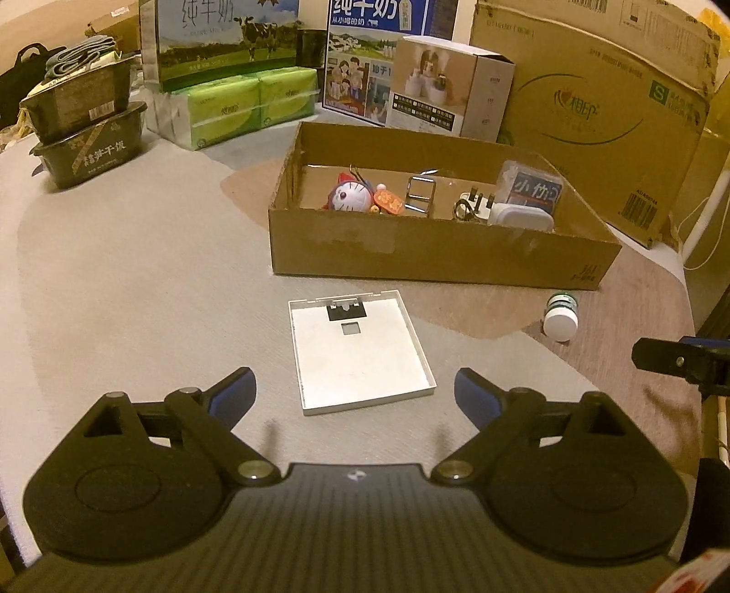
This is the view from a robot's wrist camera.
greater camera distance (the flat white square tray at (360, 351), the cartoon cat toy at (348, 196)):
the cartoon cat toy
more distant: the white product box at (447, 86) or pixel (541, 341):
the white product box at (447, 86)
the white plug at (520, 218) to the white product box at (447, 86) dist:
223 mm
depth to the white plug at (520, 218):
268 mm
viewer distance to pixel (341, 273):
274 mm
